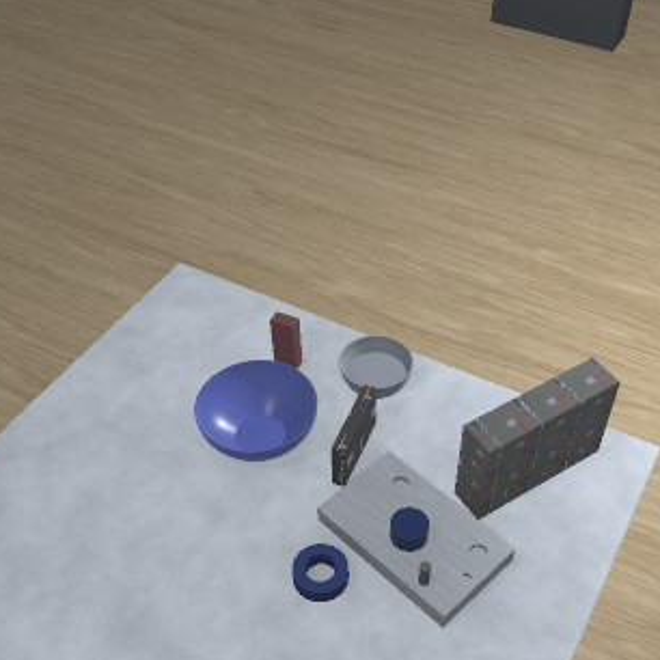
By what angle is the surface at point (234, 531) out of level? About 0°
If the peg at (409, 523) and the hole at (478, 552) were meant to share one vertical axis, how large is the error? About 7.5 cm
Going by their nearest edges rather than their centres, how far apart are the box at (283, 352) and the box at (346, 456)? About 11.8 cm
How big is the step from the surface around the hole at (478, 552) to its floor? About 0.6 cm
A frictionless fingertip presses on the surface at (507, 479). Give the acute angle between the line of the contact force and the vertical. About 90°
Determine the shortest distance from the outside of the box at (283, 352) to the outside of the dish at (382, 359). About 5.1 cm
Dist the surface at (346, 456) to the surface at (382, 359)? About 20.4 cm
